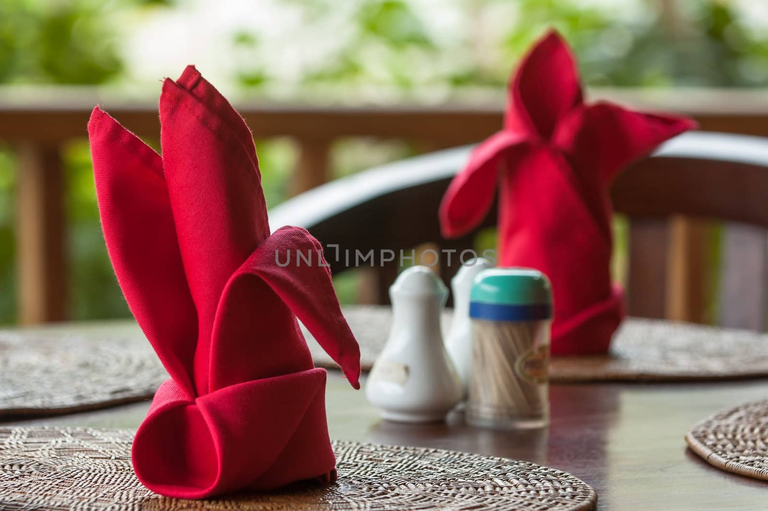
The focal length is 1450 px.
Question: Distance between the clear glass jar at column 509, row 348 and the blue band on lid at column 510, row 312 please
(A) 0.8 inches
(B) 5.9 inches
(C) 3.1 inches
(D) 1.6 inches
Answer: A

Question: What's the distance to the blue band on lid at column 510, row 312 from the camera position?
(A) 30.8 inches
(B) 62.5 inches
Answer: A

Question: how far away is the green plastic lid at column 511, row 287 from the camera in this shot
(A) 44.1 inches
(B) 30.7 inches
(C) 21.4 inches
(D) 63.3 inches
Answer: B

